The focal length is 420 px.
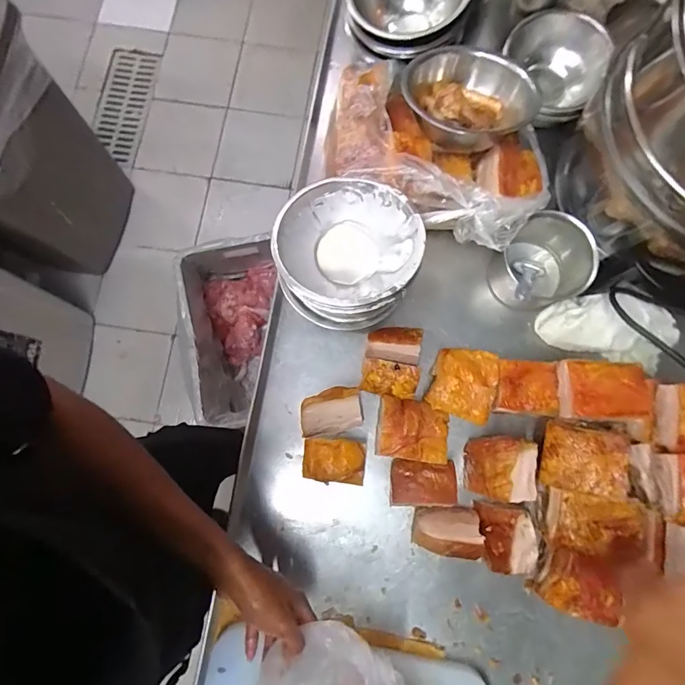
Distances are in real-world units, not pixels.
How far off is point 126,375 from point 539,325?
4.383 ft

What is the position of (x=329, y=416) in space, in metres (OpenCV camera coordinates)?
(-0.018, 0.096, 0.550)

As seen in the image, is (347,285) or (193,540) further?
(347,285)

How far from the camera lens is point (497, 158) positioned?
0.56 m

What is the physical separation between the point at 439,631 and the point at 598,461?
0.968ft

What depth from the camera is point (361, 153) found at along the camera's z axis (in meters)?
0.54

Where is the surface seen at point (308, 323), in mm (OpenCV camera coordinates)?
(-50, -27, 614)

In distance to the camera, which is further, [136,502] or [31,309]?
[31,309]

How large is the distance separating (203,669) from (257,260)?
1.02 meters

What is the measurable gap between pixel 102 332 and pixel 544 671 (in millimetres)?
1512

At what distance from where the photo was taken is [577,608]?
51.0 cm

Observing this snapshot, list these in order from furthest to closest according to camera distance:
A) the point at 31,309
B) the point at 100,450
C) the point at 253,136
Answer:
the point at 253,136 → the point at 31,309 → the point at 100,450

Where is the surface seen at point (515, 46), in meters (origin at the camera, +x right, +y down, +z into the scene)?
(0.262, -0.449, 0.640)

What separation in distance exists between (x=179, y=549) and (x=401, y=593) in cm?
30.7

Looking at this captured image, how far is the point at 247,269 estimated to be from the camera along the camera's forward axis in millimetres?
1342

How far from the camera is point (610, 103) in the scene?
1.549 ft

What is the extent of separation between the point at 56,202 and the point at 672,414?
4.959ft

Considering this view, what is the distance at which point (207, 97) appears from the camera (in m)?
1.62

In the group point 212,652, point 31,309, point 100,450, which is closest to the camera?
point 100,450

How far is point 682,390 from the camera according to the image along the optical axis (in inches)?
18.20

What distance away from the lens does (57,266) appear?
4.664ft

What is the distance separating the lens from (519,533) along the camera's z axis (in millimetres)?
517

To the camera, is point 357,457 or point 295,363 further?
point 295,363
